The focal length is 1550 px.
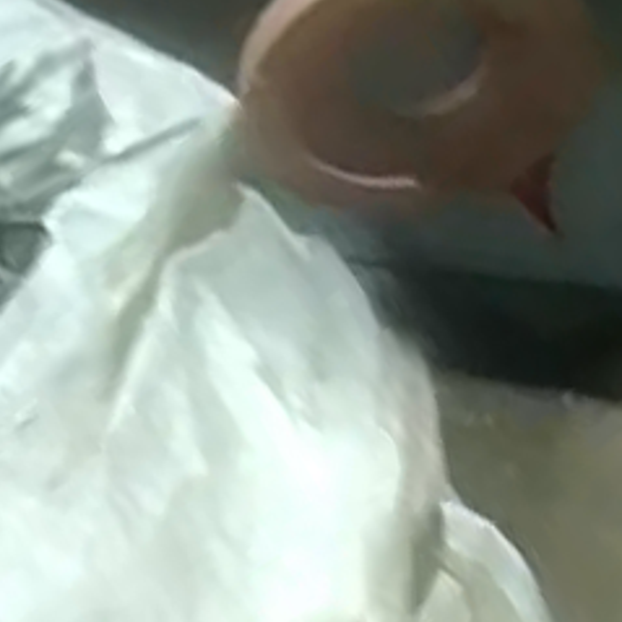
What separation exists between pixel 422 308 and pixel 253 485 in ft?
1.08

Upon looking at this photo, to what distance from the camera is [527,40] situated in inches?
27.25

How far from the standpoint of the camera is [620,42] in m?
0.70

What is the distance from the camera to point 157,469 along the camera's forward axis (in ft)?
1.59

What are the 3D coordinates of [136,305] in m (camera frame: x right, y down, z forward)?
(-0.057, -0.001, 0.516)

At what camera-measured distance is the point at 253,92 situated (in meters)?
0.66

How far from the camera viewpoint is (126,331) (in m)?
0.51

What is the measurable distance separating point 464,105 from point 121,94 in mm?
179

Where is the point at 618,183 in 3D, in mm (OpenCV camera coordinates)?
(152, -63, 770)

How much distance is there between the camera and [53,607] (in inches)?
17.33

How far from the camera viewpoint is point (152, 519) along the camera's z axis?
0.48 metres

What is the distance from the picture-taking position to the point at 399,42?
2.198ft

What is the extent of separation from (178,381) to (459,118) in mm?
264

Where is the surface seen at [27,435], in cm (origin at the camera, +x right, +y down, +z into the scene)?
(-8.8, 3.9, 48.8)

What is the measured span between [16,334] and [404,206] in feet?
0.99

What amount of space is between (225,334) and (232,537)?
7.6 centimetres

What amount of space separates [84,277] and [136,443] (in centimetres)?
5.8

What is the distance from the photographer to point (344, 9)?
2.108 ft
